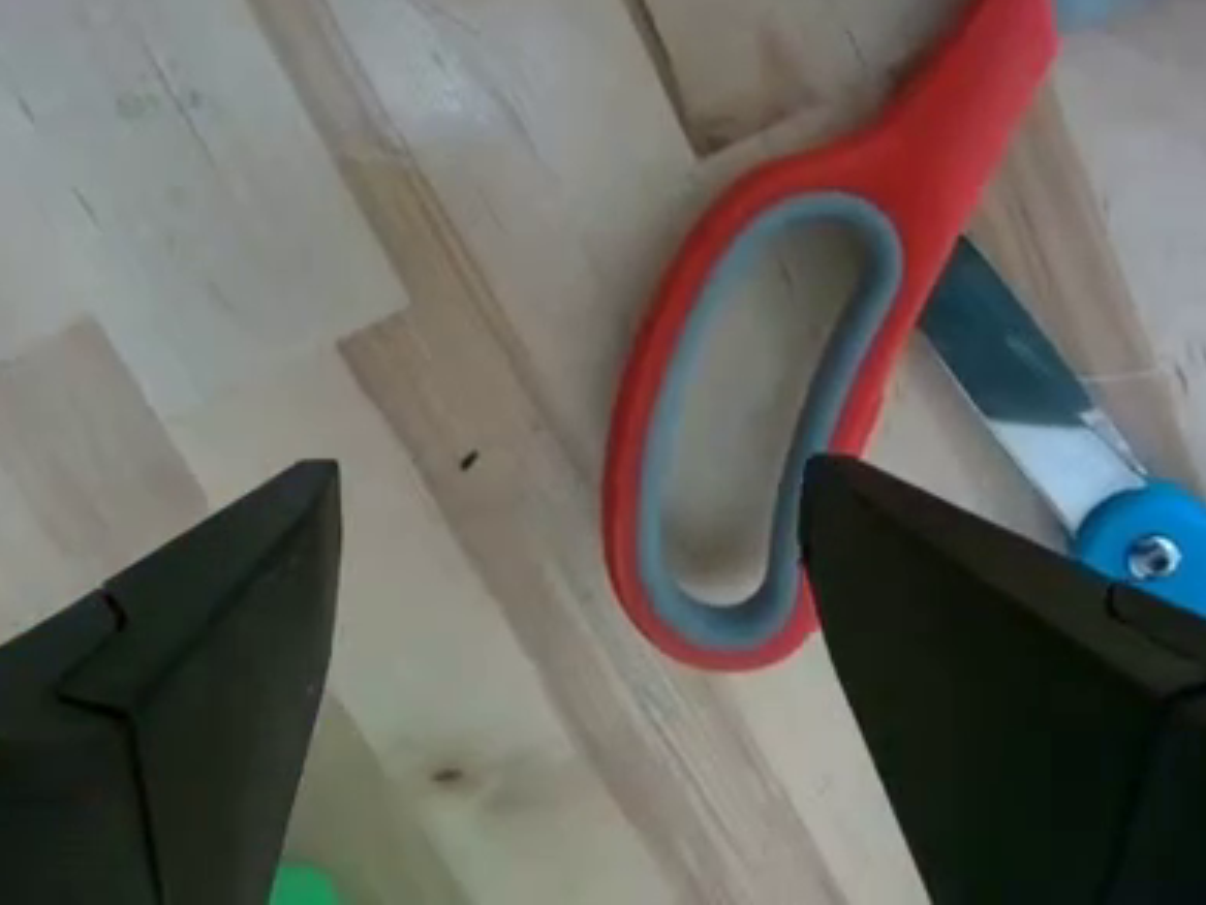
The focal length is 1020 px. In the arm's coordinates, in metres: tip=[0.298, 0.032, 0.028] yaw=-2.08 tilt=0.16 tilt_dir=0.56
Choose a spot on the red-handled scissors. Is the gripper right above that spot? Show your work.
Red-handled scissors: pixel (816, 379)
Spot straight below the gripper: (604, 422)
Offset right in the image ≈ 0.028 m
Offset up in the image ≈ 0.008 m
Image right, in the arm's axes = (cos(yaw), sin(yaw)) = (cos(-2.08), sin(-2.08)) = (-0.487, -0.873)
Image up, in the arm's axes = (-sin(yaw), cos(yaw)) = (0.873, -0.487)
Move = offset right × image right + offset up × image up = 0.028 × (-0.487, -0.873) + 0.008 × (0.873, -0.487) = (-0.007, -0.028) m
Goal = tip + move = (0.298, 0.032) + (-0.007, -0.028) = (0.291, 0.004) m
Distance to move = √((-0.007)² + (-0.028)²) = 0.029 m
Lined up (within 0.02 m)? 0.029 ≥ 0.02, so no
